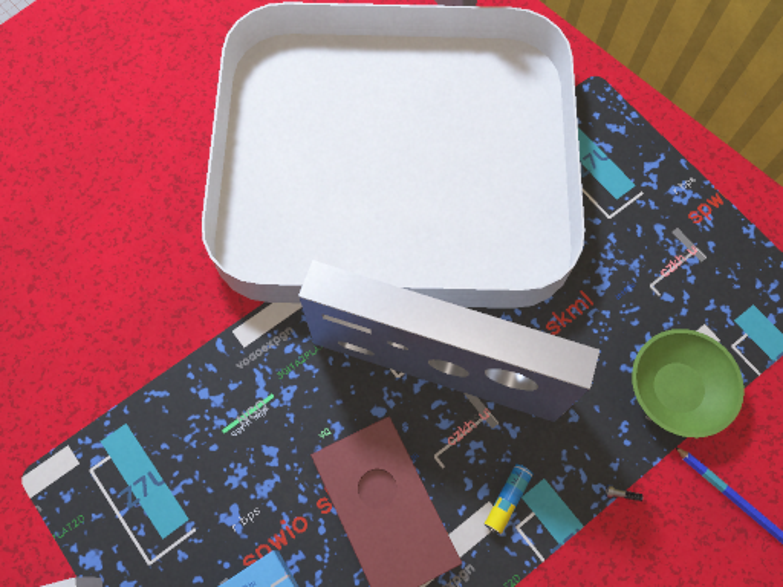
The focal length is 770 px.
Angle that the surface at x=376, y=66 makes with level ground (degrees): 0
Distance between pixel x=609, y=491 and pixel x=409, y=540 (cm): 15
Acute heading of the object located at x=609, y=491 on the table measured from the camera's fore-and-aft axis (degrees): 79
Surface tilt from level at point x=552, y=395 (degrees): 90
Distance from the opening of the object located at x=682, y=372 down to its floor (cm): 2
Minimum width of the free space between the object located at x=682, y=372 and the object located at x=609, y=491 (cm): 5
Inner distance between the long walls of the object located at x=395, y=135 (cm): 26
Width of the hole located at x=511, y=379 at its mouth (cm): 4
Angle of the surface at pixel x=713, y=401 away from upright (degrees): 55
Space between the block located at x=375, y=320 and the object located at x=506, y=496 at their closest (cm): 4
